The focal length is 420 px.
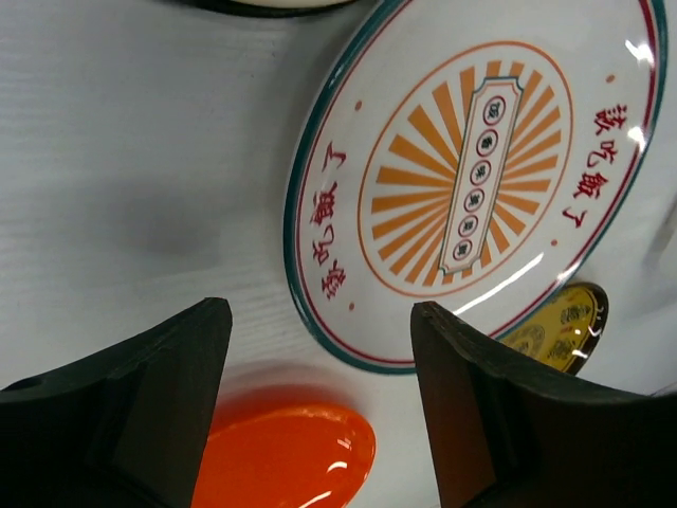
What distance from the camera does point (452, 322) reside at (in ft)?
0.375

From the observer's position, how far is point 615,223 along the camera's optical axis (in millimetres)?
276

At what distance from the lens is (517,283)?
0.243 metres

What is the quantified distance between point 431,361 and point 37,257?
12.5 cm

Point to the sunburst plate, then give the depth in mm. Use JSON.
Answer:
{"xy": [476, 181], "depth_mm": 193}

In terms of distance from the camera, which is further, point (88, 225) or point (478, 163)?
point (478, 163)

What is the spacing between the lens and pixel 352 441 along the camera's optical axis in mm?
246

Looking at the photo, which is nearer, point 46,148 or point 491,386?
point 491,386

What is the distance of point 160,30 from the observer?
0.369 feet

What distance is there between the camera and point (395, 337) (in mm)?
215

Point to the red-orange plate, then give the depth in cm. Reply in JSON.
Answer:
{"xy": [286, 456], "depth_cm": 23.0}

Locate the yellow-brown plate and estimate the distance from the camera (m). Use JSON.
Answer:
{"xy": [561, 318], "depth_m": 0.305}

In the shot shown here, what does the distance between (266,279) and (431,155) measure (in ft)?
0.284

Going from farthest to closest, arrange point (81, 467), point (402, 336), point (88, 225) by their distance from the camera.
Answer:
point (402, 336)
point (88, 225)
point (81, 467)

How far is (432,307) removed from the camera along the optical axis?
0.427 ft

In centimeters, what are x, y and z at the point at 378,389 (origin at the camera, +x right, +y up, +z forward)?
(2.7, -7.9, 25.2)

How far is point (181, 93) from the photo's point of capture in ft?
0.403

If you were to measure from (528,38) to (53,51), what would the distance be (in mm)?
166

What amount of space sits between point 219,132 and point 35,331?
9.3 centimetres

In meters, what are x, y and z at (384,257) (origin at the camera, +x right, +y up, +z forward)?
(0.023, 0.001, 0.192)
